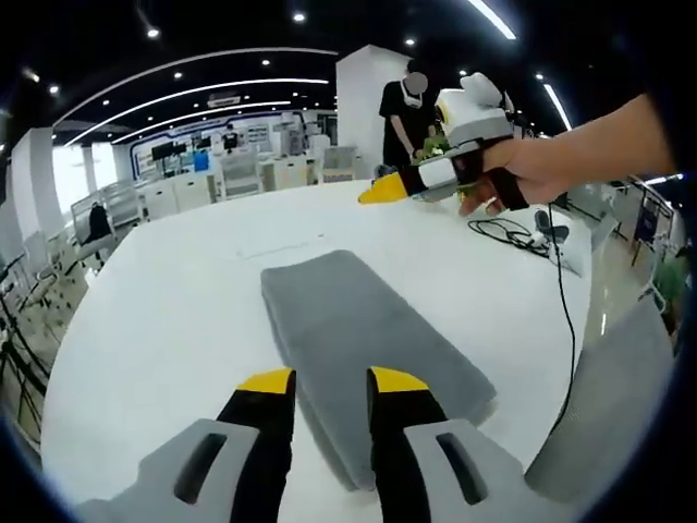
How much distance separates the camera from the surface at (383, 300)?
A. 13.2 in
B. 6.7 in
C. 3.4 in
A.
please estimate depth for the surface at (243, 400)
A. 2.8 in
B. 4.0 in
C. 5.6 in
A.
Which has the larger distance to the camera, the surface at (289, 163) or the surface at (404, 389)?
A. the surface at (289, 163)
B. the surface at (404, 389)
A.
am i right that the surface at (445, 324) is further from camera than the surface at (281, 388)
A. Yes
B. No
A.
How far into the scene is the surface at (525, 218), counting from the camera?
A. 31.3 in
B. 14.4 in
A.
